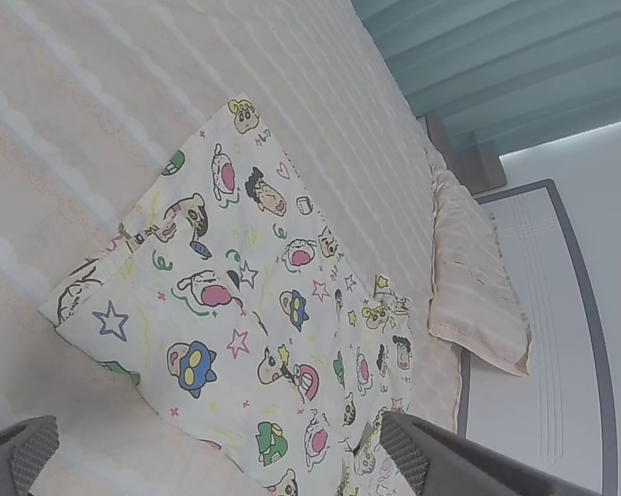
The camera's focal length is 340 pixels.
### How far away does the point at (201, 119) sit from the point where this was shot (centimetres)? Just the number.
33.1

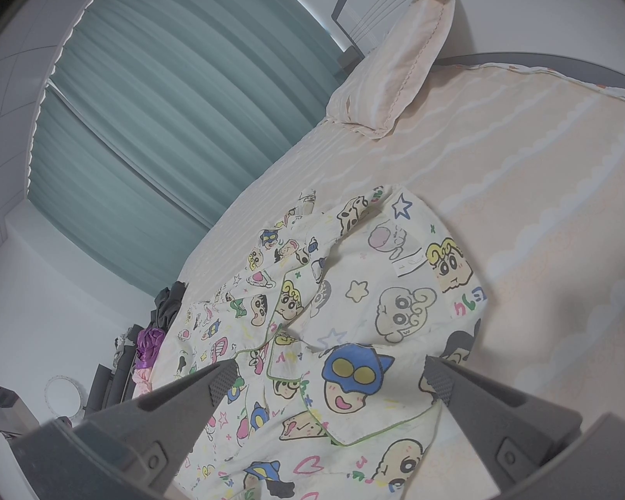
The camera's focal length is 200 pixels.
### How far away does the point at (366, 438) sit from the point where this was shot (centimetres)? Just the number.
9.3

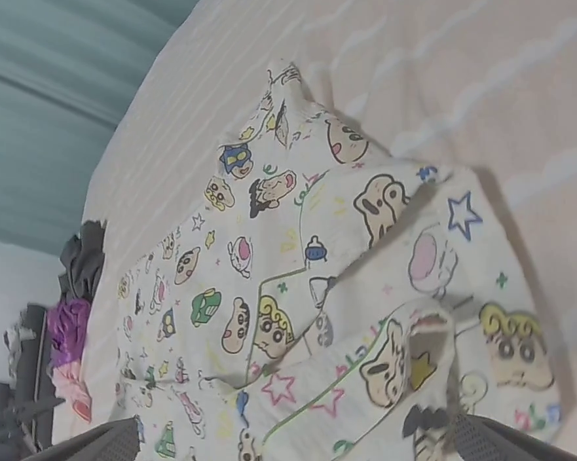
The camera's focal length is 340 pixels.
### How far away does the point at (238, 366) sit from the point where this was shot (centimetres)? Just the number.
29.2

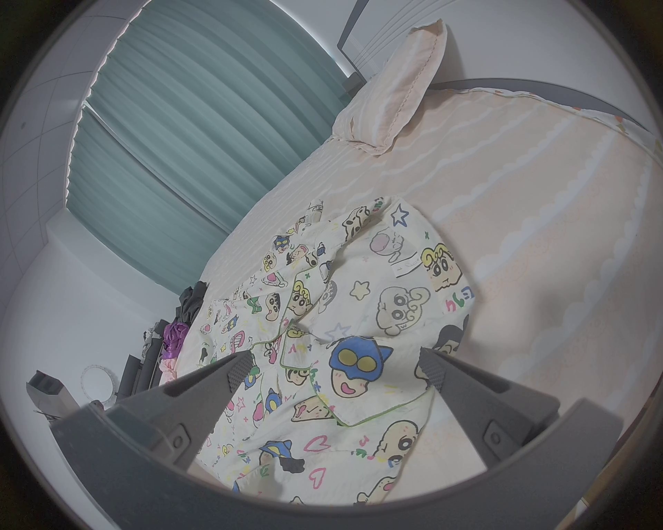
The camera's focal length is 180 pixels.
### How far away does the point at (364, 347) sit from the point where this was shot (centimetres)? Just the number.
11.2

